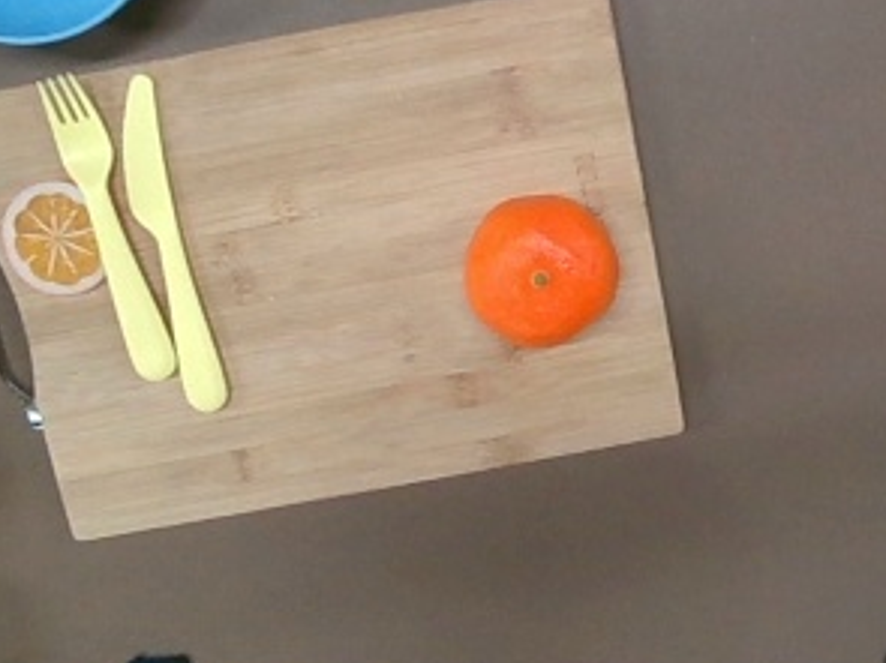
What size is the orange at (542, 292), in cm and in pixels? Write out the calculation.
True size ≈ 7.1 cm
Edges: (542, 196), (542, 346)
Size in pixels = 346 - 196 = 150 px
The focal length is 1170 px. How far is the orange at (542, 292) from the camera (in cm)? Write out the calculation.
Depth = focal length × true size / size in pixels = 1170 × 7.1 / 150 = 55.4 cm
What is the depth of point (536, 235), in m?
0.543
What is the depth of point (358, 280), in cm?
59.5
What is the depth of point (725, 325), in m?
0.617
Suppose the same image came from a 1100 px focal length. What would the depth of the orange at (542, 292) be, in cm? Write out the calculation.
Depth = focal length × true size / size in pixels = 1100 × 7.1 / 150 = 52.1 cm
